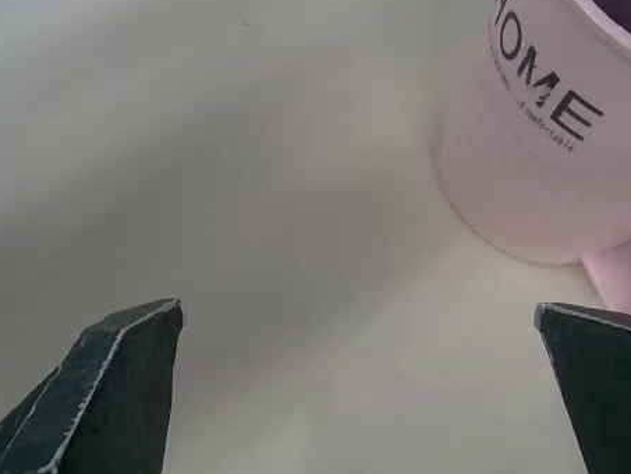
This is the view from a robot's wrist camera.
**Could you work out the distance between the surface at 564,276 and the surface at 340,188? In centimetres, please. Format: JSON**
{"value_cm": 8.1}

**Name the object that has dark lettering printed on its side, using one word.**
Mug

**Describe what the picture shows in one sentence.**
A pink mug with dark printed lettering stands at the upper right of a plain pale surface, with two dark gripper fingers visible at the bottom corners.

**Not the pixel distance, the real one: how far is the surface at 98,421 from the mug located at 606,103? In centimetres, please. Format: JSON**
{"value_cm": 11.5}

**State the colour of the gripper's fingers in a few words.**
Dark grey or black

